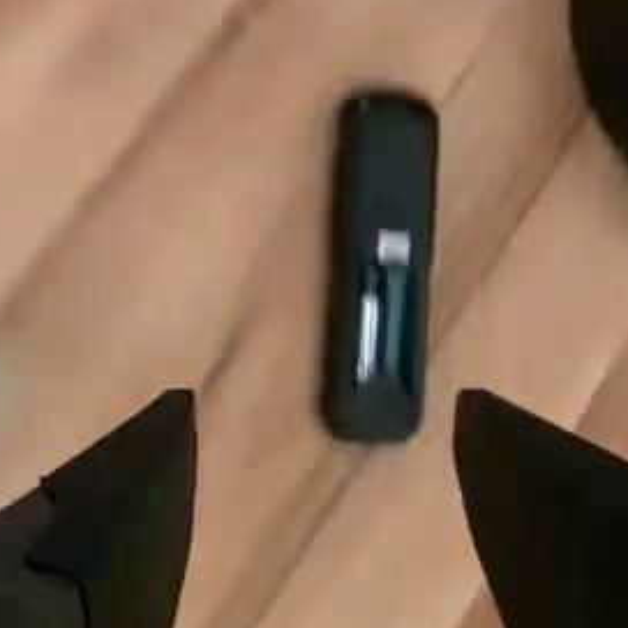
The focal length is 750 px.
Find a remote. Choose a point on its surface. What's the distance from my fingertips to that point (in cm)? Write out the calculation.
Where the fingertips would meet: at (333, 433), depth ≈ 11.0 cm
Remote: at (379, 268), depth ≈ 30.6 cm
Ahead = object depth - fingertip depth = 30.6 - 11.0 = 19.6 cm
Right of the fingertips ≈ 3.7 cm
Down from the fingertips ≈ -3.3 cm
Straight-line distance = √(ahead² + right² + down²) = √(19.6² + 3.7² + (-3.3)²) = 20.2 cm
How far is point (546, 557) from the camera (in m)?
0.079
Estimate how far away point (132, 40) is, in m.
0.338
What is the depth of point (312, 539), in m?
0.317
